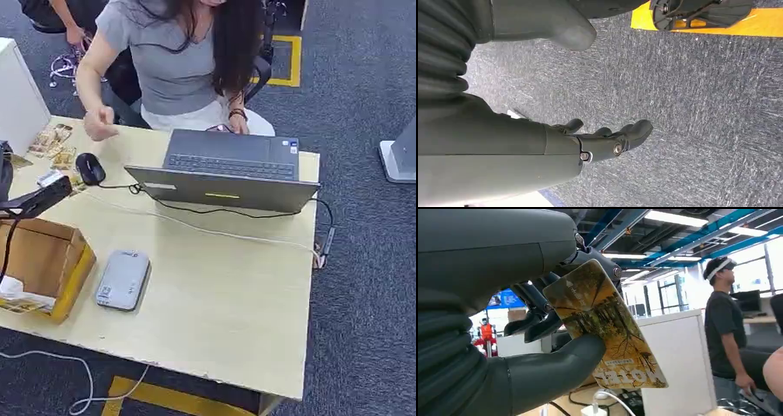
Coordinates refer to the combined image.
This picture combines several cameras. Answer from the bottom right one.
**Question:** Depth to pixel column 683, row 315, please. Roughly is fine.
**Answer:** 15 in.

